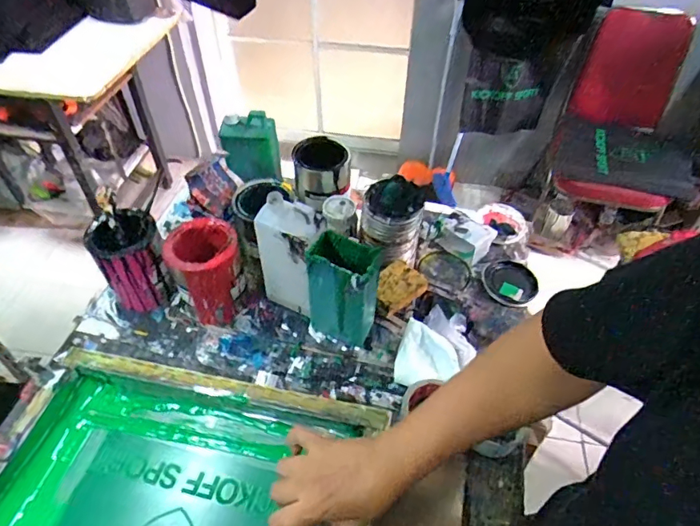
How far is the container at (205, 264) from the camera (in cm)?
78.2
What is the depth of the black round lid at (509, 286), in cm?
89.4
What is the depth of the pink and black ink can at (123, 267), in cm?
80.3
